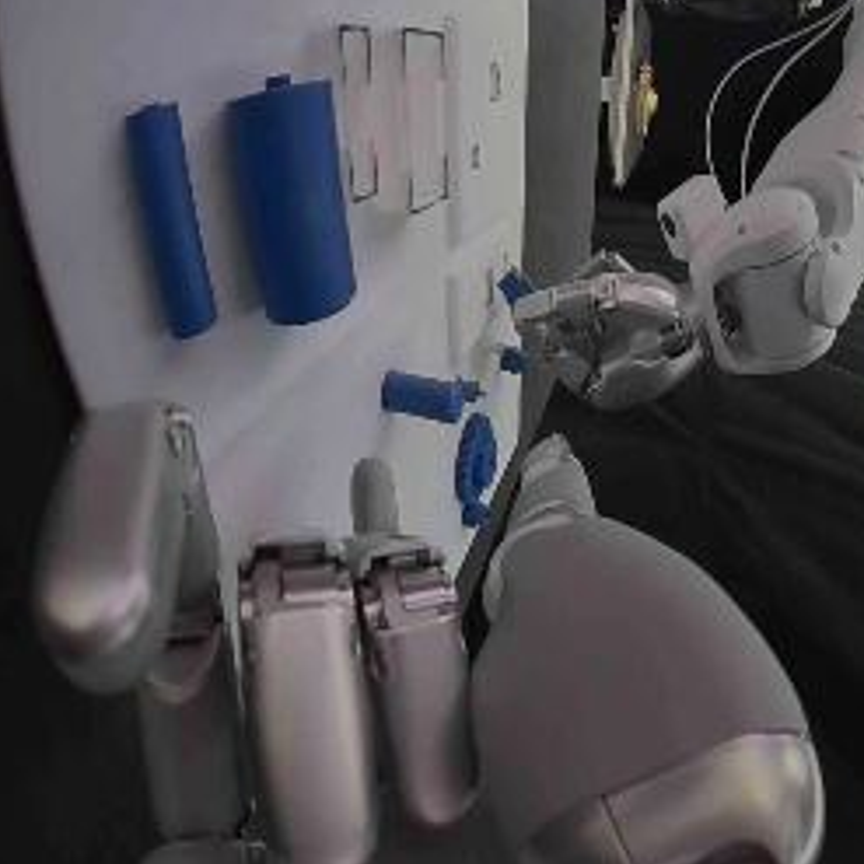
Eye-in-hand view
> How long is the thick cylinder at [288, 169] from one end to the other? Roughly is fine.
Around 6 cm long.
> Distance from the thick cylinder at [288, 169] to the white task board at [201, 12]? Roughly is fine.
About 5 cm.
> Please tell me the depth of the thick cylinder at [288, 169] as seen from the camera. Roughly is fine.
Looks like 11 cm.
